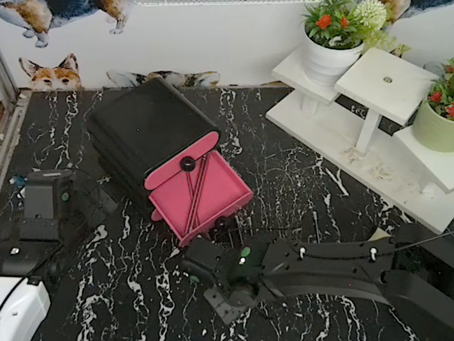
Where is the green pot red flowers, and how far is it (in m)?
(447, 118), 0.834 m
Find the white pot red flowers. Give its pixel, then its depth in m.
(336, 29), 0.921 m
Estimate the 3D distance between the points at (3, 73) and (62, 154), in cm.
27.5
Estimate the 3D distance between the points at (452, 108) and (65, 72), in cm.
90.6
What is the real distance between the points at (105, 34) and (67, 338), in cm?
66.9
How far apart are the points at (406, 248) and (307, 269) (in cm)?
12.3
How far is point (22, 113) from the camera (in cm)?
121.6
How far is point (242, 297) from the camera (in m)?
0.65
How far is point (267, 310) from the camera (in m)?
0.87
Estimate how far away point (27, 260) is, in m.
0.55
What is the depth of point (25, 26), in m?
1.12
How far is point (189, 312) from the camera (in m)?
0.88
